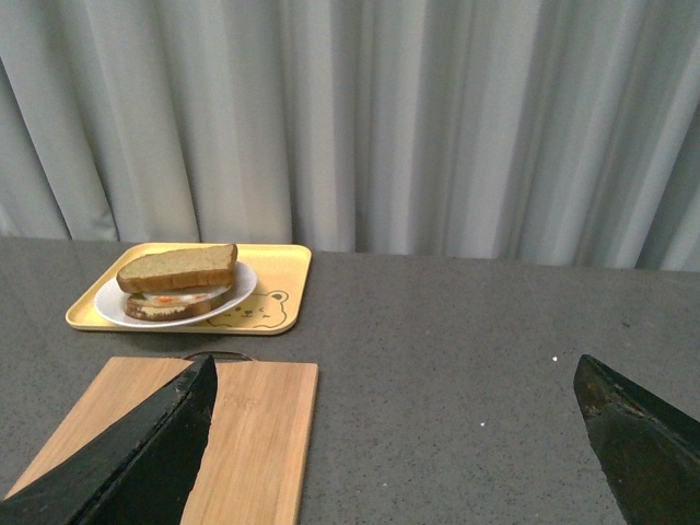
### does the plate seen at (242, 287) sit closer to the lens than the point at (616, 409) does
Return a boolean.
false

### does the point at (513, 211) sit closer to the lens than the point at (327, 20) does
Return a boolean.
false

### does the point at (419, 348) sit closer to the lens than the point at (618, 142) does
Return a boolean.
true

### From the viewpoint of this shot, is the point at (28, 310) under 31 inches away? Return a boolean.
true

